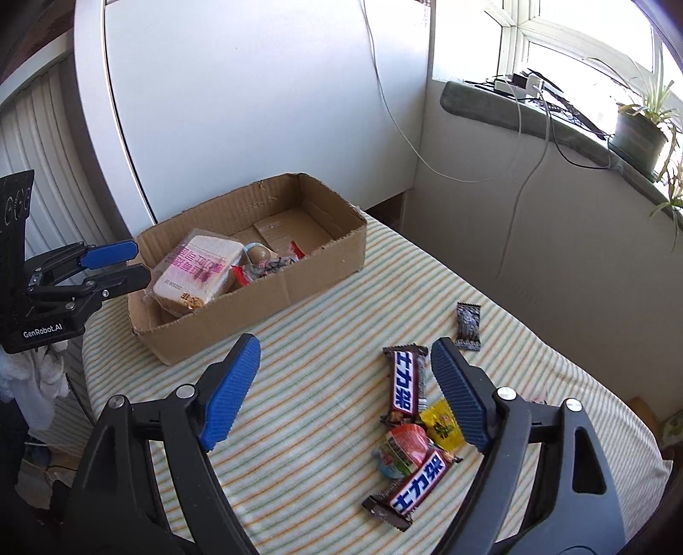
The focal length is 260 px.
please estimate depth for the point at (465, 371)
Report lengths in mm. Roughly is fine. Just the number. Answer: 81
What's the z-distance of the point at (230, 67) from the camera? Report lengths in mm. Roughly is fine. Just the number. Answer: 247
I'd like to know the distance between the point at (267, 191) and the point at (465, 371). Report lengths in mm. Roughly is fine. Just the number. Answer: 346
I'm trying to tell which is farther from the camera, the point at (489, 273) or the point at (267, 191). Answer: point at (489, 273)
